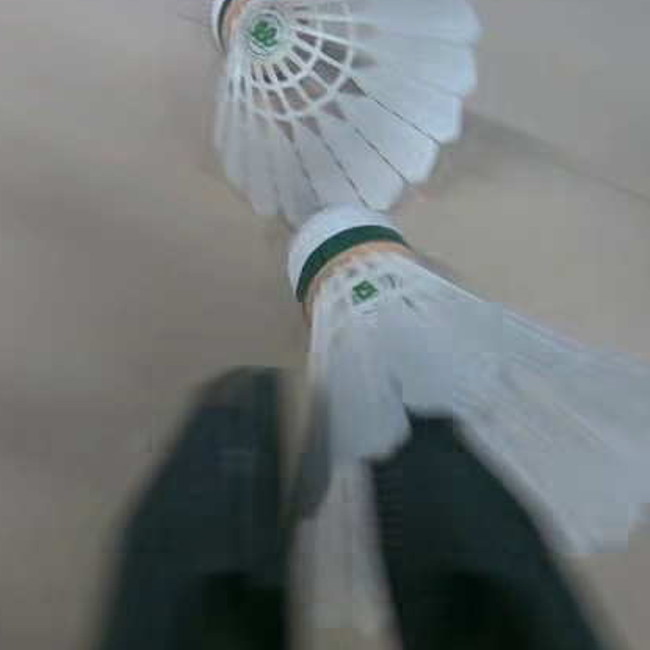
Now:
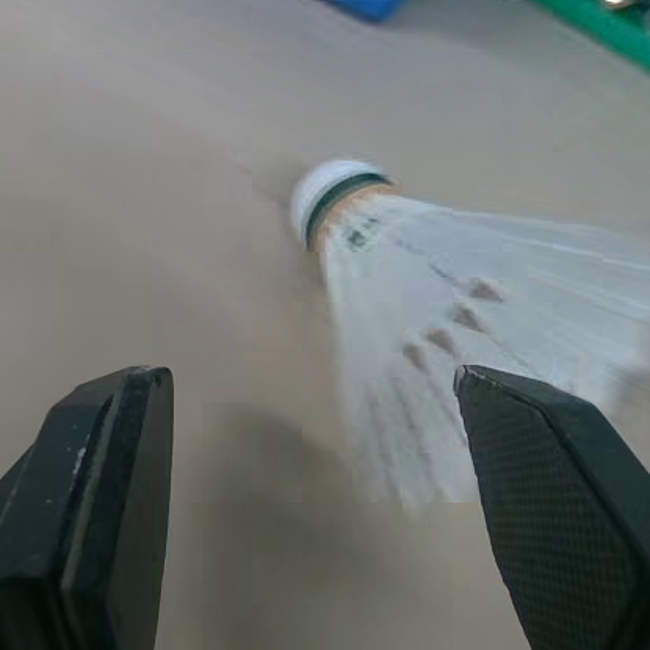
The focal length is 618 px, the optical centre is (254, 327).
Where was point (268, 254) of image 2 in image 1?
[195, 64]
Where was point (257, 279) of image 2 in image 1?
[182, 82]
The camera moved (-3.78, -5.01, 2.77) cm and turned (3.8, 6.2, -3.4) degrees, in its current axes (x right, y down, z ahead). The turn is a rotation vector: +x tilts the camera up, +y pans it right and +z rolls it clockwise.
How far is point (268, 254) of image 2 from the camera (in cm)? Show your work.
Same point in image 1: (195, 64)
Lens distortion: small
Without the rotation = (195, 64) rotated by (-3.8, -6.2, 3.4) degrees = (143, 103)
Shift in y = 103 - 254 = -151 px
Pixels from centre = 103 - 327 = -224 px
Depth = (focal length * move down - pixels from centre * move ahead) / shift = (618 * (-5.01) - (-224) * 2.77) / (-151) = (-3096.18 - (-620.48)) / (-151) = -2475.7 / (-151) = 16.4 cm
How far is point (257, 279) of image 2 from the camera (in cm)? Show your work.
Same point in image 1: (182, 82)
Lens distortion: small
Without the rotation = (182, 82) rotated by (-3.8, -6.2, 3.4) degrees = (129, 119)
Shift in y = 119 - 279 = -160 px
Pixels from centre = 119 - 327 = -208 px
Depth = (focal length * move down - pixels from centre * move ahead) / shift = (618 * (-5.01) - (-208) * 2.77) / (-160) = (-3096.18 - (-576.16)) / (-160) = -2520.02 / (-160) = 15.8 cm
